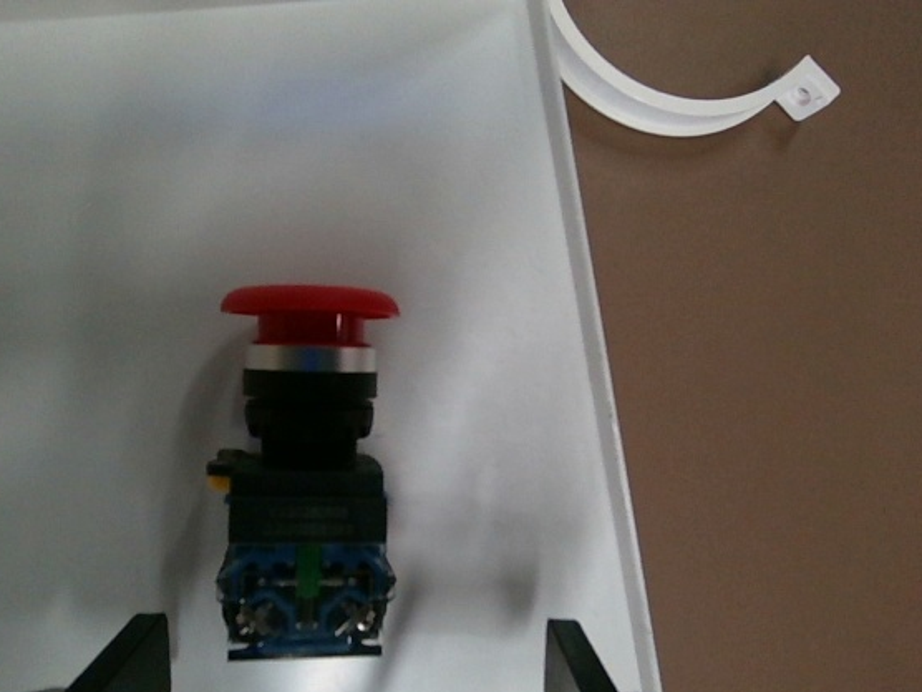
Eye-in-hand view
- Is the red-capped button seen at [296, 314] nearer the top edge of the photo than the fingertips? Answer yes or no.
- Yes.
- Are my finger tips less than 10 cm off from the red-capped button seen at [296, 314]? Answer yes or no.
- Yes.
